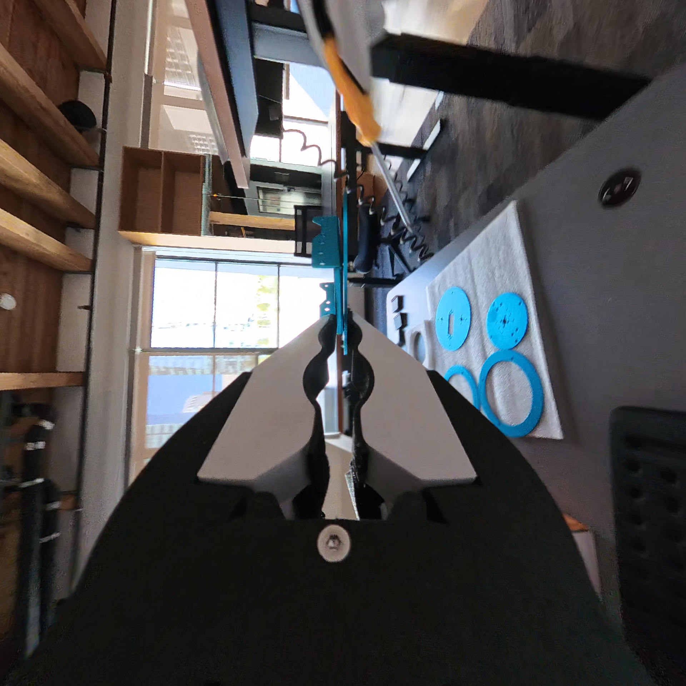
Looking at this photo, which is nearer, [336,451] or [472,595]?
[472,595]

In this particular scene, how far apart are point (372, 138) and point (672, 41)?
4.036 ft

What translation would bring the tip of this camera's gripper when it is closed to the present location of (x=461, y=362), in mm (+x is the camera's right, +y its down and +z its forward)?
(216, 50, 368)

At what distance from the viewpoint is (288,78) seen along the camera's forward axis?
4009 mm

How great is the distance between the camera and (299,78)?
4100mm

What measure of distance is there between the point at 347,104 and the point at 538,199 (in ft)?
0.932

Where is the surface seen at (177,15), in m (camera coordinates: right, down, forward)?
(-2.152, -4.269, 3.748)

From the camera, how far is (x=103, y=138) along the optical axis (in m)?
2.891

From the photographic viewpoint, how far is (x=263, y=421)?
7.8cm

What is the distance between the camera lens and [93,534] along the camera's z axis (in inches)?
117.00

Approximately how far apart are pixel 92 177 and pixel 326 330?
183.23 inches

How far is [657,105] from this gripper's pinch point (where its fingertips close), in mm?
339

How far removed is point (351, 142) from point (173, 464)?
211.9cm

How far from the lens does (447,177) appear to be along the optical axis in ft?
6.220

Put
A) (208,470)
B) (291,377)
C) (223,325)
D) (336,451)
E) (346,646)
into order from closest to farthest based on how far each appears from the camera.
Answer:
1. (346,646)
2. (208,470)
3. (291,377)
4. (336,451)
5. (223,325)

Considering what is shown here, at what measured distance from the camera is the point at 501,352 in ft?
1.367

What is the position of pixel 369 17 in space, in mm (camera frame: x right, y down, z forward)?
(20, -250, 221)

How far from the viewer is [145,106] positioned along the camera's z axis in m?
3.472

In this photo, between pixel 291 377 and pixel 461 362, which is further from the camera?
pixel 461 362

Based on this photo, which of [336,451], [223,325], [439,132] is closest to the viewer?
[336,451]

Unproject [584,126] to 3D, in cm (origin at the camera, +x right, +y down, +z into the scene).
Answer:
(84.8, -76.2, 101.2)

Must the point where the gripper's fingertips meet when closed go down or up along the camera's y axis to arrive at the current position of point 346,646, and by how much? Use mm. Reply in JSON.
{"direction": "down", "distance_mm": 56}

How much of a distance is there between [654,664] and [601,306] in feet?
0.971

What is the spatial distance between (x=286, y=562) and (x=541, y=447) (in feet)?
1.339

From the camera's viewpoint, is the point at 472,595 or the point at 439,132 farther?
the point at 439,132

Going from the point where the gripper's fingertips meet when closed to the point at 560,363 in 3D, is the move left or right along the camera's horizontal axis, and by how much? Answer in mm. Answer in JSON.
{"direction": "right", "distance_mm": 250}

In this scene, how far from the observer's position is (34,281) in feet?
9.174
